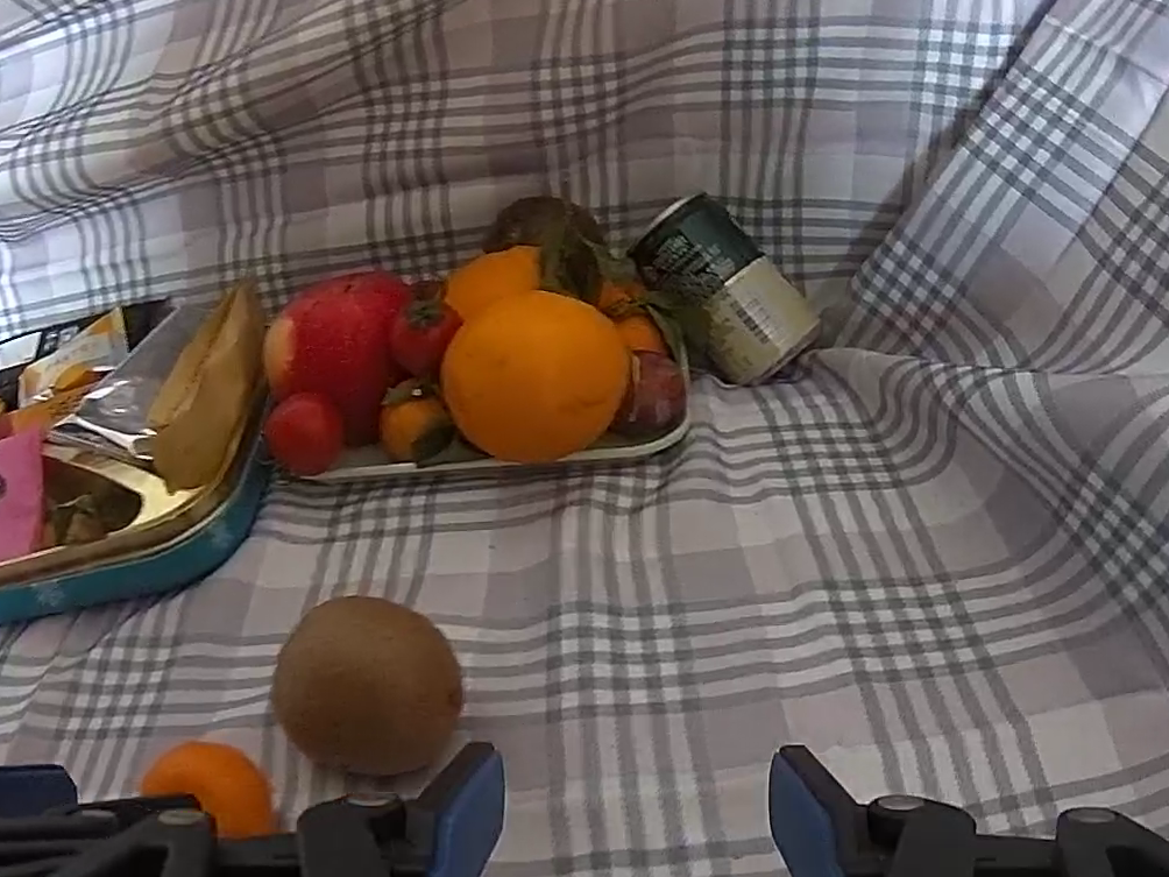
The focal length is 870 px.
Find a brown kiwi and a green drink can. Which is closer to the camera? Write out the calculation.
Brown kiwi: at (367, 677), depth ~ 23.7 cm
Green drink can: at (696, 255), depth ~ 40.8 cm
Depths: 23.7 < 40.8
Closer to the camera: brown kiwi
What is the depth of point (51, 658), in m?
0.30
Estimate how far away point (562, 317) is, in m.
0.32
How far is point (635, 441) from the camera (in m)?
0.36
